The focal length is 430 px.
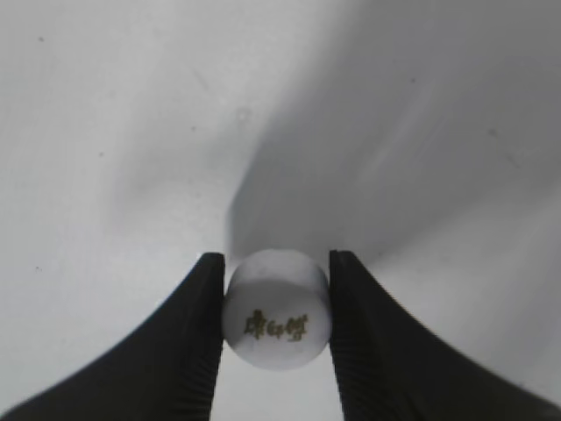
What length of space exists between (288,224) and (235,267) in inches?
0.89

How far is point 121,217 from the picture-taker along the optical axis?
12.9cm

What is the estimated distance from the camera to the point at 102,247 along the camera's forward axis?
0.13 m

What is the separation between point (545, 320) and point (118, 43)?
146mm

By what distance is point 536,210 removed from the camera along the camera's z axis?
0.391ft

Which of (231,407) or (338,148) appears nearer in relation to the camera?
(338,148)

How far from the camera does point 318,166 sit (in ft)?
0.39

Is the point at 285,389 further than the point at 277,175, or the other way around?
the point at 285,389

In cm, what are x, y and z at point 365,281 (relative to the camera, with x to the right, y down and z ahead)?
(1.9, 2.0, 9.8)

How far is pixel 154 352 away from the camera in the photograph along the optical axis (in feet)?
0.24

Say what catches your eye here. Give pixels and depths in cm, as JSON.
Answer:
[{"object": "cap", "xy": [278, 309], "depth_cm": 10.4}]

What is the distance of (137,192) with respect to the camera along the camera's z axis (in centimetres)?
12.6

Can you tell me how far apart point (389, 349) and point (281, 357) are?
40 millimetres

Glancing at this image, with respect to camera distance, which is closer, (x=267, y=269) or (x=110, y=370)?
(x=110, y=370)

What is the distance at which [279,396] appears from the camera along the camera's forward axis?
0.499ft

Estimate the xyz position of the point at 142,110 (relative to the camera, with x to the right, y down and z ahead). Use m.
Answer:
(-0.038, -0.023, 0.116)

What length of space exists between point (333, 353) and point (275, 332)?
0.060 ft

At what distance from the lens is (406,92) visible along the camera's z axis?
0.360ft
